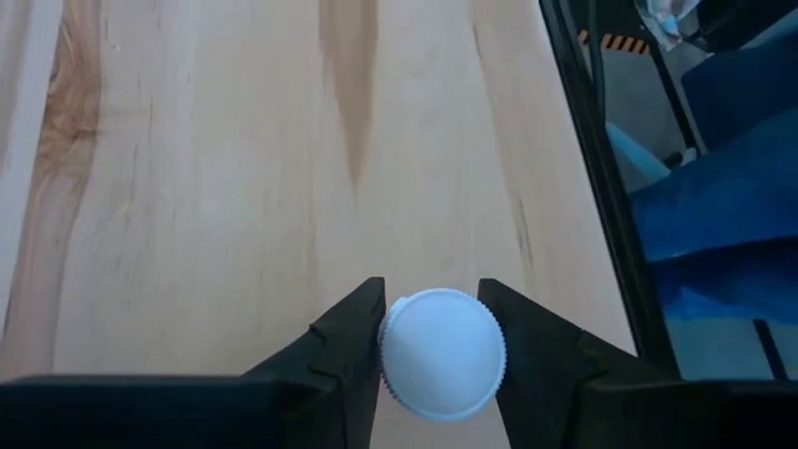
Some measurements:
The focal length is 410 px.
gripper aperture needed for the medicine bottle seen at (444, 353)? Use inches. 1.0in.
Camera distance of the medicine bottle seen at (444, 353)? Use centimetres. 8.3cm.
